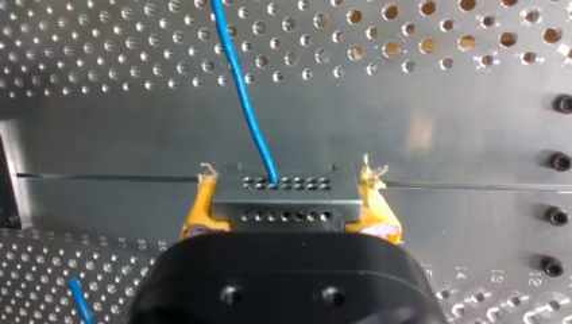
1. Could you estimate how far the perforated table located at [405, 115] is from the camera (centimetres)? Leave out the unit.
23.8
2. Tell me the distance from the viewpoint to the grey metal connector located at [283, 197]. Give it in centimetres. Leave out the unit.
11.4
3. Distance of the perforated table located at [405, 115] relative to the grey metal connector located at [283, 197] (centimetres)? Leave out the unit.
14.8
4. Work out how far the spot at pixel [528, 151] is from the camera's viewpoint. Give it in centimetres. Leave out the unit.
22.1
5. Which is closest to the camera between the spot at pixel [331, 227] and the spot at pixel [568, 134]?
spot at pixel [331, 227]
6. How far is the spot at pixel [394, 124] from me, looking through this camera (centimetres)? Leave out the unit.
24.2
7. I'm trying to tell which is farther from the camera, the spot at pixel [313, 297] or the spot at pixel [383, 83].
spot at pixel [383, 83]
